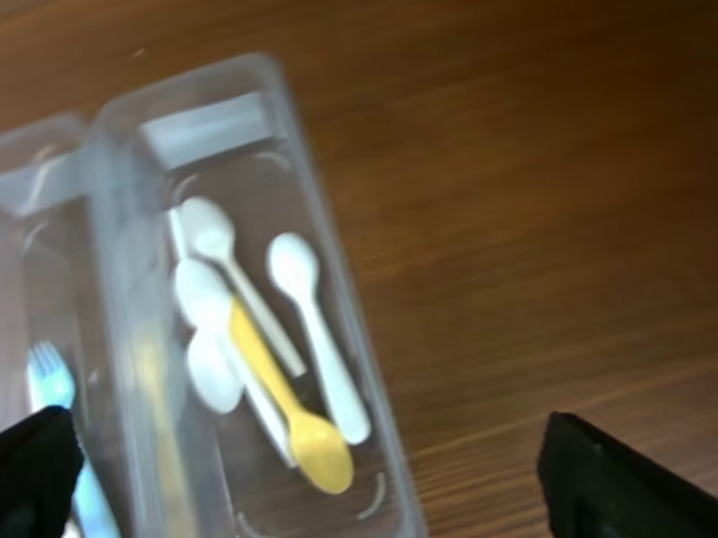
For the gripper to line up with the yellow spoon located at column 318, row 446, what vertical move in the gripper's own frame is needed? Roughly 19.6 centimetres down.
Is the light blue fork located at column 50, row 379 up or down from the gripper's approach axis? It's down in the gripper's frame.
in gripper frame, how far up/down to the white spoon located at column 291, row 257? Move 10.6 centimetres down.
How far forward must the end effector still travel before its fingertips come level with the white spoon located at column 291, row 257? Roughly 28.3 centimetres ahead of the tips.
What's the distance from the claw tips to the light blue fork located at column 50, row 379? My estimate: 36.4 centimetres.
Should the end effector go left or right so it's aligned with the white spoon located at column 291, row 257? From what I can see, left.
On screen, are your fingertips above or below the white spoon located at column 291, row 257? The fingertips appear below the white spoon located at column 291, row 257 in the photo.
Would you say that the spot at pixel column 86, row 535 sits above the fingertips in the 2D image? No.
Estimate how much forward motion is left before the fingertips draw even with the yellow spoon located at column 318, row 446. The yellow spoon located at column 318, row 446: 18.9 centimetres.
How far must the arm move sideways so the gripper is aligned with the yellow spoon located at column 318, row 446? About 0.6 centimetres to the right.
